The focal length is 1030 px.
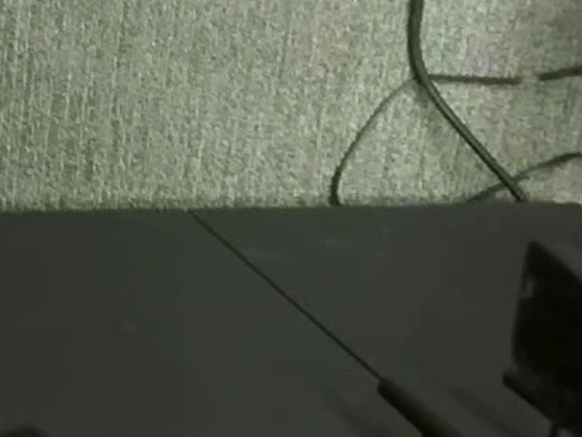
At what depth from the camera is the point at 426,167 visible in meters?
1.118

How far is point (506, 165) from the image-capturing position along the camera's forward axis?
3.827ft

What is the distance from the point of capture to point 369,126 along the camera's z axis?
1.067m

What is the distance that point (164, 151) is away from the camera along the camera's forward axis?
0.970m

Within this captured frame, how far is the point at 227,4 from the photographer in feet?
3.109

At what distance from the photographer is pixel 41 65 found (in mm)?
884

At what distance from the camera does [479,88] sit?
1.113m

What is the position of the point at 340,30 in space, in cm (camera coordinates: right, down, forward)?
(4.4, -18.0, 101.3)

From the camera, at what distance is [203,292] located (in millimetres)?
653

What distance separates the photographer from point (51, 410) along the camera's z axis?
0.504 m
